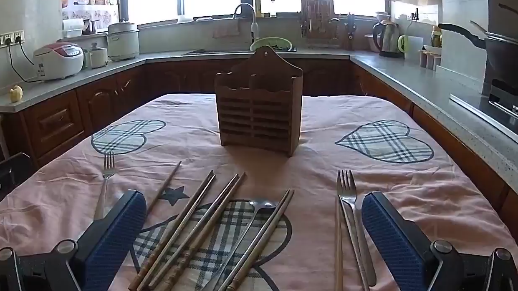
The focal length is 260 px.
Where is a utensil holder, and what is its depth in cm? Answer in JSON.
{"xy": [259, 104], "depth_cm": 44.0}
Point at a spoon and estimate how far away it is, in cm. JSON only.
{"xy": [236, 248], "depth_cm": 25.0}
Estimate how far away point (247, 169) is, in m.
0.41
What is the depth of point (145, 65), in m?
1.80
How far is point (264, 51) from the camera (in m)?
0.48
